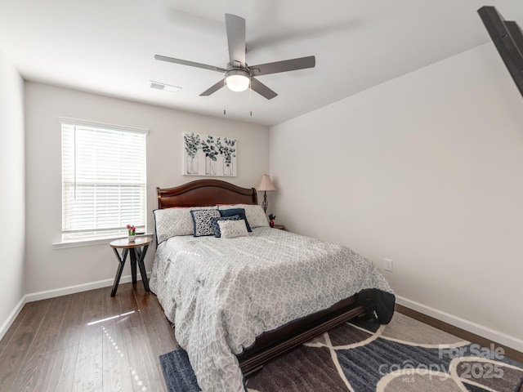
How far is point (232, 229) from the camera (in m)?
3.006
